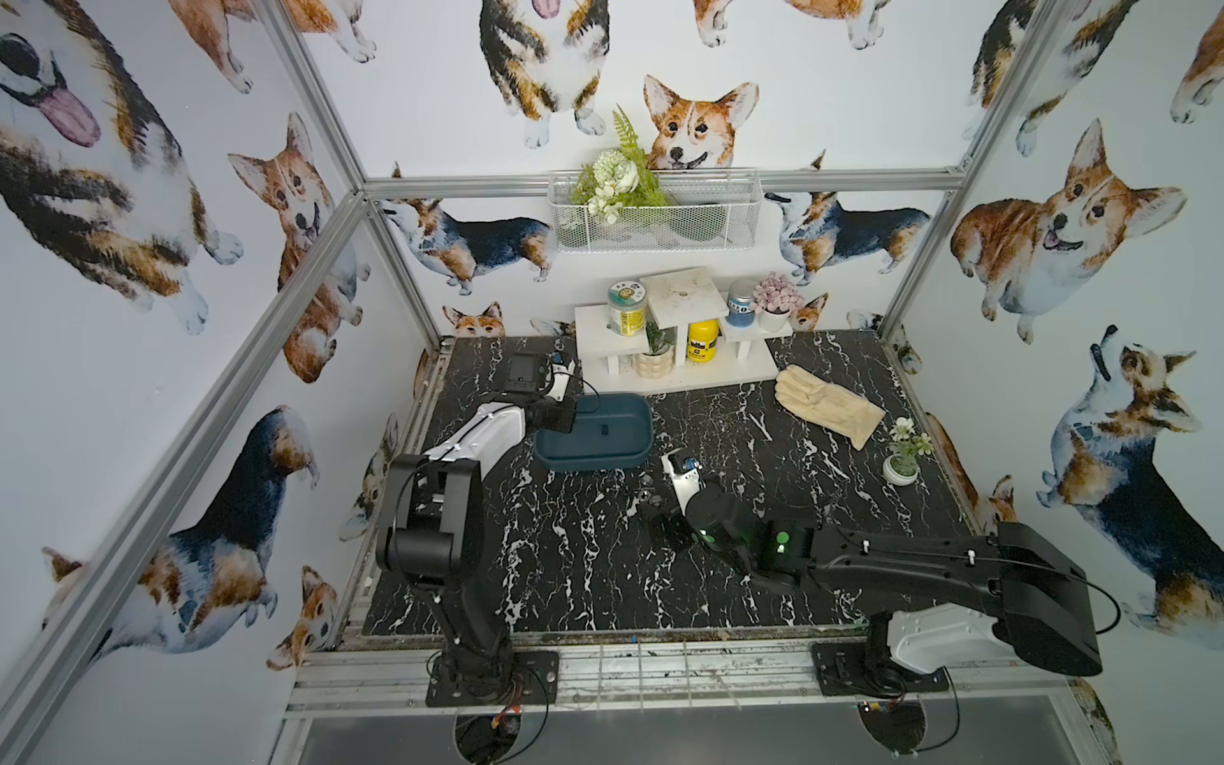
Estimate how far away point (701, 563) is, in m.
0.871
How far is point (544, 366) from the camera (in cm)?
80.4
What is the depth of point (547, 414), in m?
0.826
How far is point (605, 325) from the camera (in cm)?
103.8
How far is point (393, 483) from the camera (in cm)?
49.8
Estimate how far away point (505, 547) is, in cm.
89.2
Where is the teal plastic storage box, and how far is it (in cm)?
(616, 432), 105.4 cm
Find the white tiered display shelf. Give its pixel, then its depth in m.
(688, 337), 1.098 m
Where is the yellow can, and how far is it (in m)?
(704, 335), 1.095 m
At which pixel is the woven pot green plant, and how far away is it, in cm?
(657, 363), 108.1 cm
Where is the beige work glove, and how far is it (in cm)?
(842, 412), 108.4 cm
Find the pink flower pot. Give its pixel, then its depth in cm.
(774, 300), 94.6 cm
